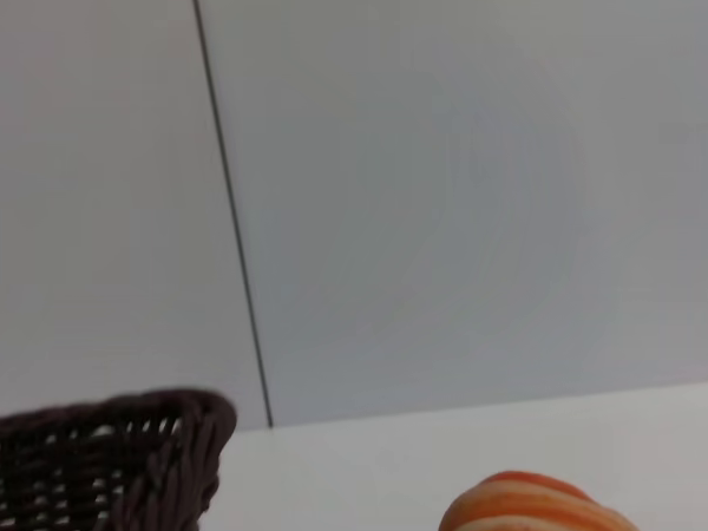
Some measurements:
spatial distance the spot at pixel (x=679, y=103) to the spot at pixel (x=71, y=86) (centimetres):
44
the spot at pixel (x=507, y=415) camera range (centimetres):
57
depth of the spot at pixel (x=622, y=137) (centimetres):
51
